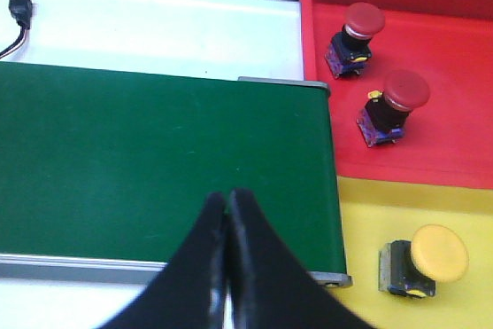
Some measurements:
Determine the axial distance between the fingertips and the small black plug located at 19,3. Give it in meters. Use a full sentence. The forward distance from the fingertips along the tool axis to the small black plug located at 19,3 is 0.364 meters.
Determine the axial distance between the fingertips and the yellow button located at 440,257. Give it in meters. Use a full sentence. The forward distance from the fingertips along the tool axis to the yellow button located at 440,257 is 0.138 meters.
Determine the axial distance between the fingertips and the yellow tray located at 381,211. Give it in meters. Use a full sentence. The forward distance from the fingertips along the tool axis to the yellow tray located at 381,211 is 0.227 meters.
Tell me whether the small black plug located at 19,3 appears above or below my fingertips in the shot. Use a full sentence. The small black plug located at 19,3 appears above the fingertips in the shot.
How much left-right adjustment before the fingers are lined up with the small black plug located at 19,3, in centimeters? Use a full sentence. The TCP must translate sideways to align with the small black plug located at 19,3, by 22.0 centimeters to the left.
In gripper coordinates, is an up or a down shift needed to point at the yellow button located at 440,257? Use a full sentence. To aim directly at the yellow button located at 440,257, the end effector must shift, in its own frame, down.
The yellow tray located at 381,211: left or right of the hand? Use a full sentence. To center on the yellow tray located at 381,211, the arm must translate right.
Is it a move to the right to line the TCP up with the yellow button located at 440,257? yes
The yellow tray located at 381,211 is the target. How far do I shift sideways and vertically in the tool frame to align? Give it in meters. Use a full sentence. Aligning the claw with the yellow tray located at 381,211 in the gripper's frame takes 0.130 meters to the right and 0.147 meters down.
